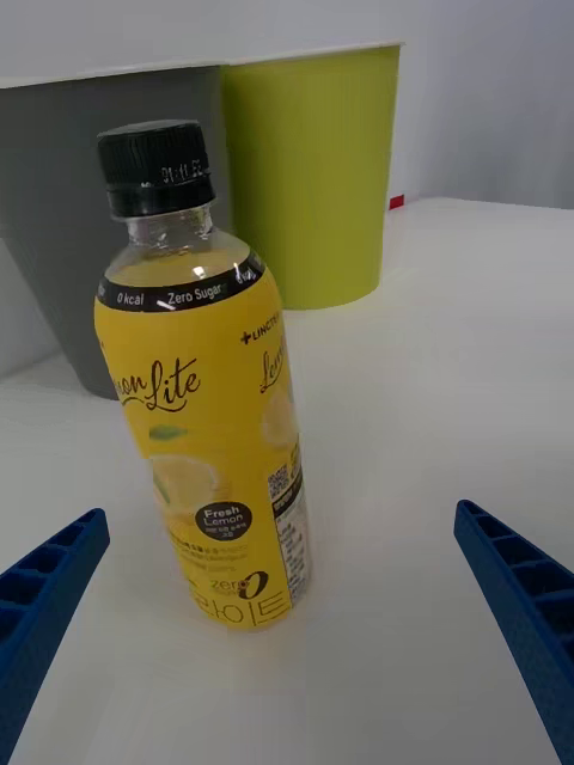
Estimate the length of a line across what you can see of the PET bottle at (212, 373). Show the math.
Real span ≈ 5.9 cm
Endpoints: (115, 386), (289, 364)
Span in pixels = sqrt((289 - 115)^2 + (386 - 364)^2) = 175 px
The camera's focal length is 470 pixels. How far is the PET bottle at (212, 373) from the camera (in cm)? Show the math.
Distance = focal length * real span / span in pixels = 470 * 5.9 / 175 = 15.8 cm
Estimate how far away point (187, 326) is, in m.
0.134
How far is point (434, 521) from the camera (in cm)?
25.5
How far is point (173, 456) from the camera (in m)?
0.158
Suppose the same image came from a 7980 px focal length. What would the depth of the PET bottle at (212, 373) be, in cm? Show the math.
Distance = focal length * real span / span in pixels = 7980 * 5.9 / 175 = 269.0 cm
